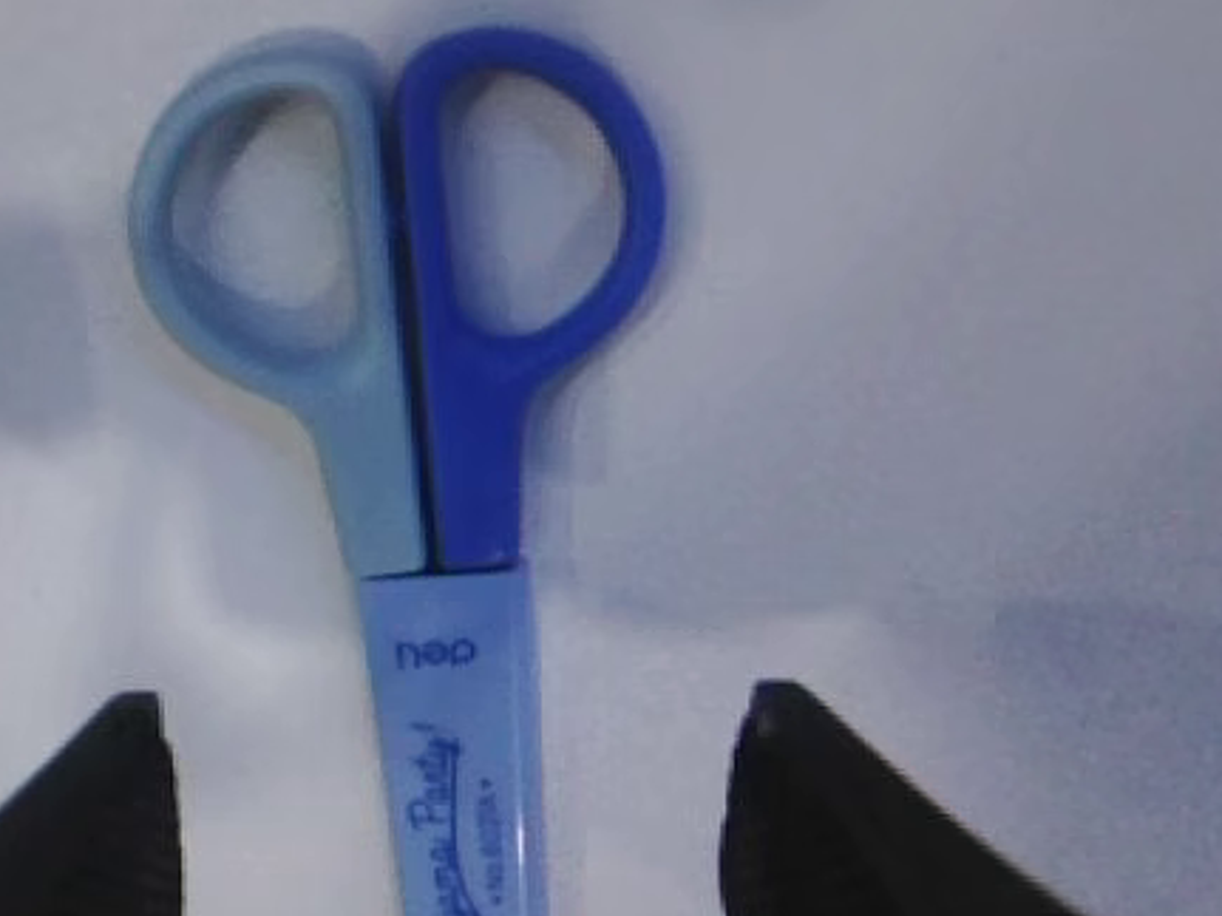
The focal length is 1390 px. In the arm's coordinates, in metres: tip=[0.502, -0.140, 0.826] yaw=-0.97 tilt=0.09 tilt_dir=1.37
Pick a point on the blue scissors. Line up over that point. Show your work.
Blue scissors: pixel (415, 404)
Spot straight below the gripper: (455, 587)
Error right in the image ~ -0.005 m
Error up in the image ~ 0.018 m
Image right, in the arm's axes = (cos(yaw), sin(yaw)) = (cos(-0.97), sin(-0.97)) = (0.565, -0.825)
Image up, in the arm's axes = (-sin(yaw), cos(yaw)) = (0.825, 0.565)
Move = error right * image right + error up * image up = -0.005 * (0.565, -0.825) + 0.018 * (0.825, 0.565) = (0.012, 0.014) m
New position = tip + move = (0.502, -0.140) + (0.012, 0.014) = (0.514, -0.126) m
Length of the move = sqrt(0.012**2 + 0.014**2) = 0.018 m
Lined up before the move (within 0.02 m)? 0.018 < 0.02, so yes
